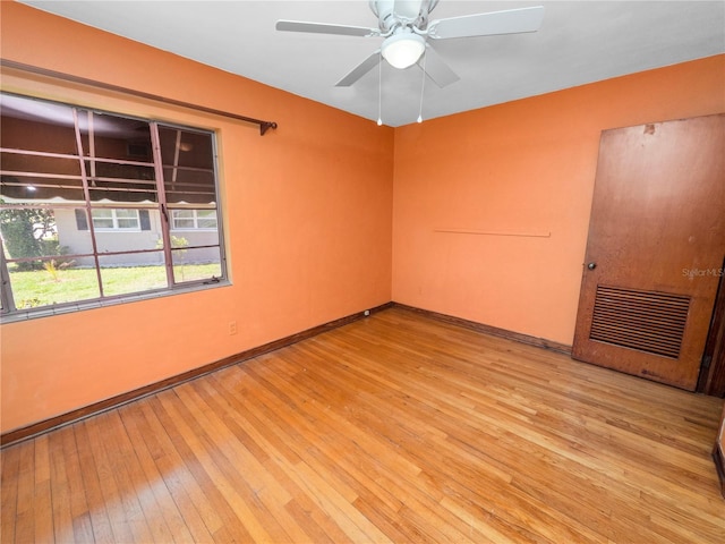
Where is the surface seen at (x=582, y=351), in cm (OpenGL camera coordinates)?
(212, -77, -287)

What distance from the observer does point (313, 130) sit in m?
3.18

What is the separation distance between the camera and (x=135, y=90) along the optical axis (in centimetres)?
208

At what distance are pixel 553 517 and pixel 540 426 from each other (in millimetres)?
677

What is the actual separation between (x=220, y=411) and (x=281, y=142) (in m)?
2.42

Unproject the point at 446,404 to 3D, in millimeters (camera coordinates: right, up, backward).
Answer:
(645, -1008, -2281)

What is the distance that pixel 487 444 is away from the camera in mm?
1883

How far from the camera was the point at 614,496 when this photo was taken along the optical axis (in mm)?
1539

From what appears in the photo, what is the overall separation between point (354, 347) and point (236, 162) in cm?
214

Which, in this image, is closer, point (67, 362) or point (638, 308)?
point (67, 362)

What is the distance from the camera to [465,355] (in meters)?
3.04

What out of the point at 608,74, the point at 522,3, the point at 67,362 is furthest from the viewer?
the point at 608,74

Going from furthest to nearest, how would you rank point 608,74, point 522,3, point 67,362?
point 608,74 > point 67,362 > point 522,3

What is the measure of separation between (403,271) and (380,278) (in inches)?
14.4

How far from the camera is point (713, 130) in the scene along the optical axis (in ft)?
7.13

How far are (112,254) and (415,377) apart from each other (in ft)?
8.43

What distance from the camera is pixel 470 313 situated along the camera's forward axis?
3707 millimetres

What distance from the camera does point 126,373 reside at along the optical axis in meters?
2.24

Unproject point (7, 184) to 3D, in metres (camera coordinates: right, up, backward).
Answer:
(-2.14, 0.53, -1.80)

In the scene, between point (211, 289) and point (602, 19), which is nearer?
point (602, 19)

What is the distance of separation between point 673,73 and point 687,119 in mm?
418

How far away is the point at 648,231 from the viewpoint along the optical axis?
8.07 feet

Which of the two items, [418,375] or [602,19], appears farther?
[418,375]
